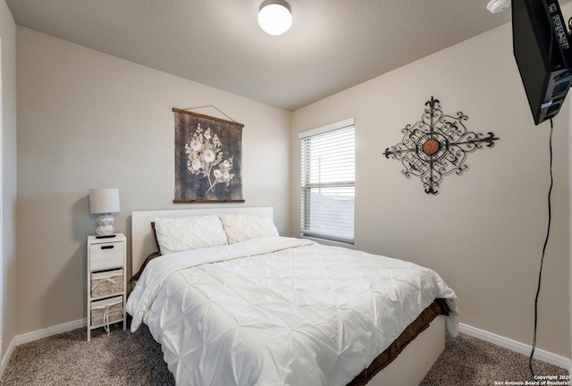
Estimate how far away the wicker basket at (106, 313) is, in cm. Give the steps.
Opposite edges: (90, 311), (123, 311)
Real span ≈ 28.2 cm
Span in pixels = 123 - 90 = 33 px
Focal length ≈ 240 px
Depth = focal length · real span / span in pixels = 240 · 28.2 / 33 = 205.1 cm
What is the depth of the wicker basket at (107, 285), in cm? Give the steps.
Opposite edges: (90, 283), (124, 283)
Real span ≈ 28.5 cm
Span in pixels = 124 - 90 = 34 px
Depth = focal length · real span / span in pixels = 240 · 28.5 / 34 = 201.2 cm
